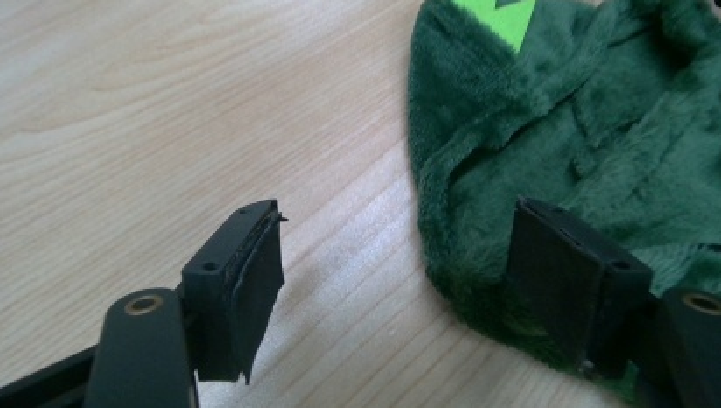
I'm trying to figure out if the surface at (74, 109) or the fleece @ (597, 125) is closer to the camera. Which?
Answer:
fleece @ (597, 125)
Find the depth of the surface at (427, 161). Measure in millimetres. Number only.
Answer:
122
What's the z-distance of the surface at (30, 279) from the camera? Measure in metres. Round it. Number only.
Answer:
0.13
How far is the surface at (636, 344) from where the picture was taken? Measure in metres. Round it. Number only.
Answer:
0.06
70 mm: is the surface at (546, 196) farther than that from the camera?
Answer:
yep
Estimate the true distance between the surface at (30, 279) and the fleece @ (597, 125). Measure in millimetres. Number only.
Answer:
201
